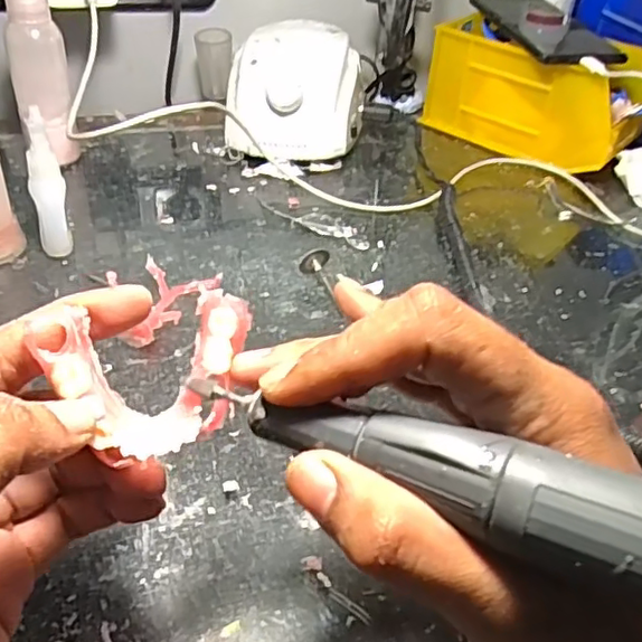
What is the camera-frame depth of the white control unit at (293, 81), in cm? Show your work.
Edge pixels: (293, 19), (293, 161)
Actual span across the view ≈ 11.6 cm
Span in the image = 161 - 19 = 142 px
Focal length ≈ 670 px
Depth = focal length * actual span / span in the image = 670 * 11.6 / 142 = 54.7 cm
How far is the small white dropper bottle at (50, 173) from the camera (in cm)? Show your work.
Edge pixels: (28, 108), (64, 258)
Actual span across the view ≈ 9.0 cm
Span in the image = sqrt((64 - 28)^2 + (258 - 108)^2) = 154 px
Depth = focal length * actual span / span in the image = 670 * 9.0 / 154 = 39.2 cm
